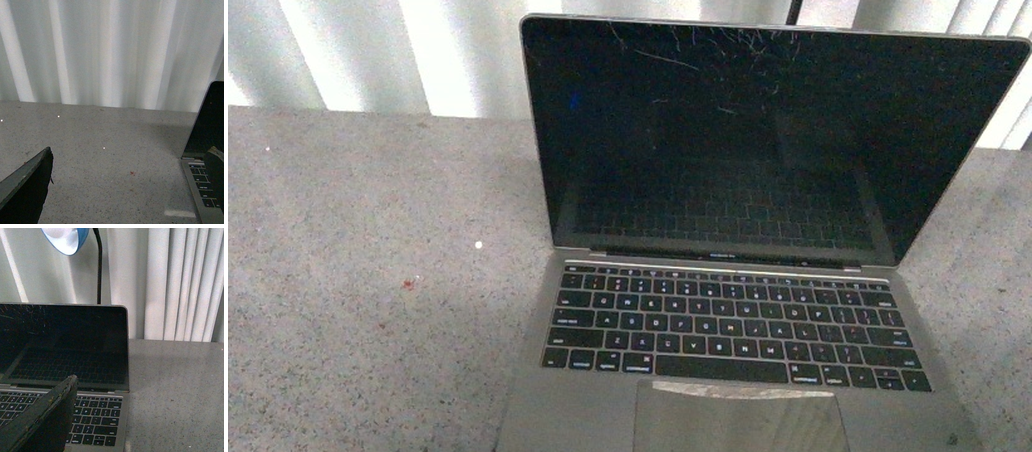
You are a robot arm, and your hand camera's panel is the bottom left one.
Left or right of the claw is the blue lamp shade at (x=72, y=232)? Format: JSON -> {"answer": "left"}
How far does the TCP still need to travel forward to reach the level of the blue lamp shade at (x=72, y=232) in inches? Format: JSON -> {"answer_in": 13.1}
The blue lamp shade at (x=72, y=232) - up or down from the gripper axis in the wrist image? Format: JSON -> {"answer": "up"}
